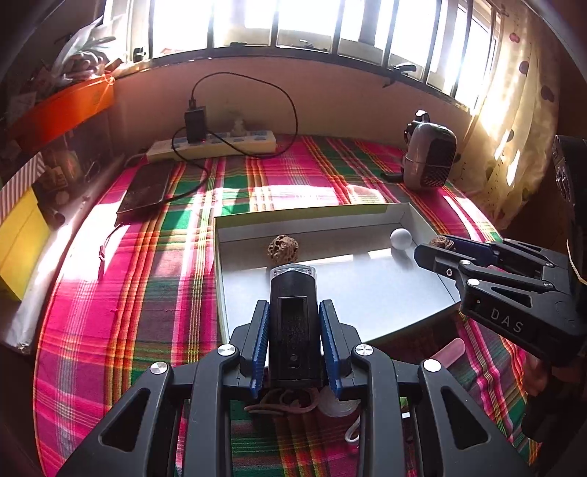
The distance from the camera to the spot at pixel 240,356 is 0.076 m.
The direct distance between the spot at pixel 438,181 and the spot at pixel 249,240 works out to 0.364 m.
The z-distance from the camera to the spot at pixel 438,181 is 0.354 m.
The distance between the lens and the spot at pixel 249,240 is 0.236 m.
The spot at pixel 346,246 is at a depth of 0.246 m.
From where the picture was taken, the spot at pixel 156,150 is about 0.349 m away.
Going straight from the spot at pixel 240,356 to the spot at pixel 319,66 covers 0.547 m.
